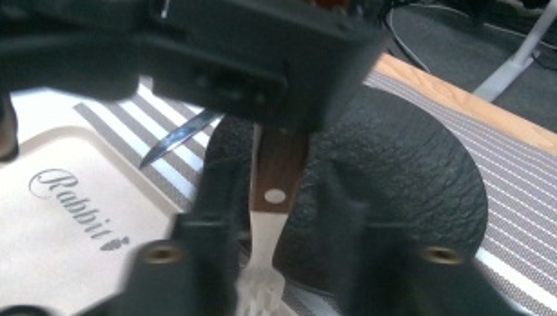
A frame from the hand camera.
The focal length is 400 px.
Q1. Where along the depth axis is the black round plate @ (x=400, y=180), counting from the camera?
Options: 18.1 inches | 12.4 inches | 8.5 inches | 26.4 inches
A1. 12.4 inches

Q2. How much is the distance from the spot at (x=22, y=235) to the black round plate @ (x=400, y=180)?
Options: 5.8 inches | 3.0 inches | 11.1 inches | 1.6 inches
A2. 11.1 inches

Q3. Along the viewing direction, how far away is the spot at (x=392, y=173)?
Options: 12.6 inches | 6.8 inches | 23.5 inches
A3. 12.6 inches

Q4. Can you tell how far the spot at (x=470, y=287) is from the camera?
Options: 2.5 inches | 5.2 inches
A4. 2.5 inches

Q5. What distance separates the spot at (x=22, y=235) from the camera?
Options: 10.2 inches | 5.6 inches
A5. 10.2 inches

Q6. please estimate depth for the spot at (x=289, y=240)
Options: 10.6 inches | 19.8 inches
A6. 10.6 inches

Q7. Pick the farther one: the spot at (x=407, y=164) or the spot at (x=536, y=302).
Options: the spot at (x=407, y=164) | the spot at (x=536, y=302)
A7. the spot at (x=407, y=164)

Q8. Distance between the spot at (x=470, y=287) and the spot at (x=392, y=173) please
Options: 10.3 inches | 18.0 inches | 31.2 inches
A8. 10.3 inches

